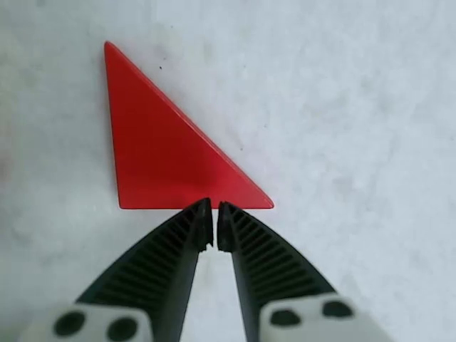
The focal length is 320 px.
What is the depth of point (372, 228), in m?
0.150
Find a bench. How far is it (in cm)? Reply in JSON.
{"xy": [343, 107], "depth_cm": 13.6}
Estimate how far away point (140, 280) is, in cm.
8.7
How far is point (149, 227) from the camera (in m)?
0.152
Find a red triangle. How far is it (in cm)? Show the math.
Pixel: (157, 153)
Edges: (118, 197), (192, 122)
Size in pixels = sqrt((192 - 118)**2 + (197 - 122)**2) = 105 px
Real size ~ 4.8 cm
Depth = focal length * real size / size in pixels = 320 * 4.8 / 105 = 14.6 cm
